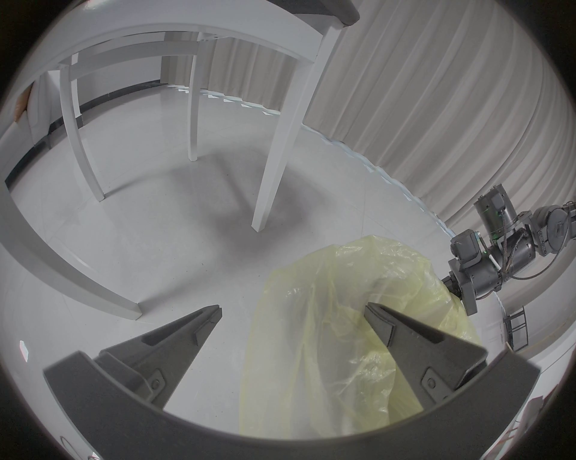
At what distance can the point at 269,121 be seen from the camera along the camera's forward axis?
952 mm

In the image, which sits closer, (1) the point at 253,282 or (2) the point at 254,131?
(1) the point at 253,282

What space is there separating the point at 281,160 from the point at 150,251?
1.099 feet

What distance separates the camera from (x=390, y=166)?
1.007 metres

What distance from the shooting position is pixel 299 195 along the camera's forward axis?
1.765 ft

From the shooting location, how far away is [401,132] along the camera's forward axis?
0.804 m

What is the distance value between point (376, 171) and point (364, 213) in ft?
2.219

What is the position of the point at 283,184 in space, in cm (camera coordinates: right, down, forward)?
(-1.8, -16.9, 54.7)

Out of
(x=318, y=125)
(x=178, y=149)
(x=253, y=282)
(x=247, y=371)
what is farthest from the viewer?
(x=318, y=125)

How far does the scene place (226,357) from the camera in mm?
220

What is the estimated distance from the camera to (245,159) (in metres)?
0.568

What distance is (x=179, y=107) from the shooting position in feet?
2.458

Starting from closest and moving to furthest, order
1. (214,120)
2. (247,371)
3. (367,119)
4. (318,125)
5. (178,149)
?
(247,371) < (178,149) < (214,120) < (367,119) < (318,125)

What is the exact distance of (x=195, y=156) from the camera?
0.464 metres

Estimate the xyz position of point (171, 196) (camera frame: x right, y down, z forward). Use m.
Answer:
(-0.328, -0.099, 0.364)

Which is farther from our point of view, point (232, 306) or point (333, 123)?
point (333, 123)

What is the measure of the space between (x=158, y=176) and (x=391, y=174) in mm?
1388

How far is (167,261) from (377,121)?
1331 millimetres

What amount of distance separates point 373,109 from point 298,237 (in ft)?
3.550

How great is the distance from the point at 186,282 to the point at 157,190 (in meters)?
0.297

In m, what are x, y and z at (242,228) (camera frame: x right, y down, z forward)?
(-0.117, -0.008, 0.386)

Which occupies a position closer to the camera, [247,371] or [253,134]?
[247,371]

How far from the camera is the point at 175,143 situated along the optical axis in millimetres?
500
